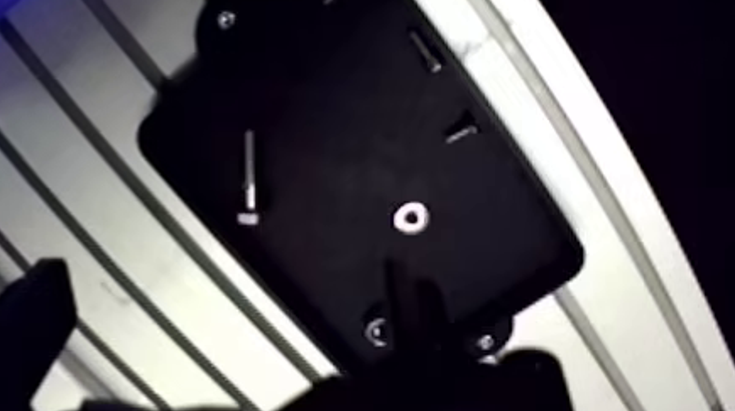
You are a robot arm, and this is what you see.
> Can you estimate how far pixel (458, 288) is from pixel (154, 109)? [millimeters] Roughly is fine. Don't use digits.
one hundred eighty-six millimetres
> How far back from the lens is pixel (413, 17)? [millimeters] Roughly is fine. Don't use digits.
two hundred ninety-four millimetres
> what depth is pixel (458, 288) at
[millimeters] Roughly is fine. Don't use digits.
three hundred fifty-one millimetres
